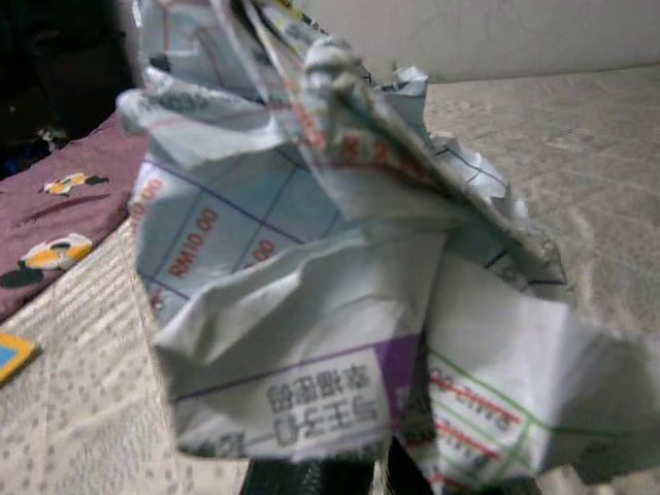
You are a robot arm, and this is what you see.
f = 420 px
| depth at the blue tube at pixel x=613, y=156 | No blue tube in this image. |
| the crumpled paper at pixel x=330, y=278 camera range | 67 millimetres. |
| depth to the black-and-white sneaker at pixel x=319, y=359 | Black-and-white sneaker not found. |
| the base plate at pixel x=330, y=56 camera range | Base plate not found. |
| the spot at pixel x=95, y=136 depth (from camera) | 1137 millimetres. |
